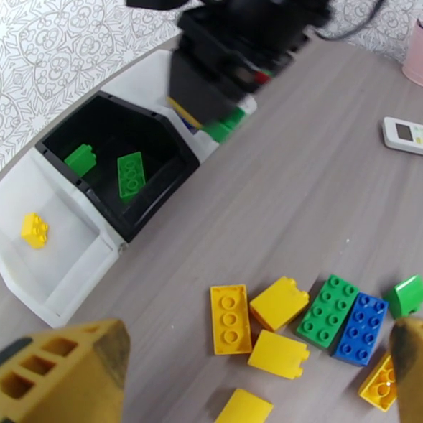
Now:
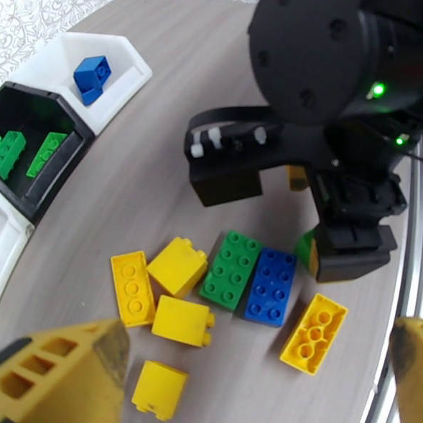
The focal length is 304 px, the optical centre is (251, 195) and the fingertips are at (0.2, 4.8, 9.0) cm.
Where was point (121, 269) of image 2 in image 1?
[219, 299]
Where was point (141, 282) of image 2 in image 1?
[239, 314]
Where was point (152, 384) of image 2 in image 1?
[239, 410]
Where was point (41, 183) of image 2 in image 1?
[140, 203]
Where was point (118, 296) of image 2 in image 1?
[213, 324]
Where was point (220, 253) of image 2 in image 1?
[320, 295]
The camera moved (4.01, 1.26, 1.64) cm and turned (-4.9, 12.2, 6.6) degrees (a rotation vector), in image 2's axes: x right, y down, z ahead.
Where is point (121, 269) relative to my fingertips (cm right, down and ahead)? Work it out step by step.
In image 1: (219, 299)
Lens distortion: too large to triangulate
Depth by eye: about 24.1 cm
Right of the camera: about -11.5 cm
Down from the camera: about 6.5 cm
From the fingertips = (right, down, depth) - fingertips = (-11.5, 6.5, 24.1) - (0.2, 4.8, 9.0) = (-11.7, 1.7, 15.1) cm
Would the fingertips close on that exact spot? no
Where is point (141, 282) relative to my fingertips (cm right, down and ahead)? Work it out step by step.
In image 1: (239, 314)
Lens distortion: too large to triangulate
Depth by eye: about 23.8 cm
Right of the camera: about -9.4 cm
Down from the camera: about 7.5 cm
From the fingertips = (right, down, depth) - fingertips = (-9.4, 7.5, 23.8) - (0.2, 4.8, 9.0) = (-9.6, 2.7, 14.8) cm
Would the fingertips close on that exact spot? no
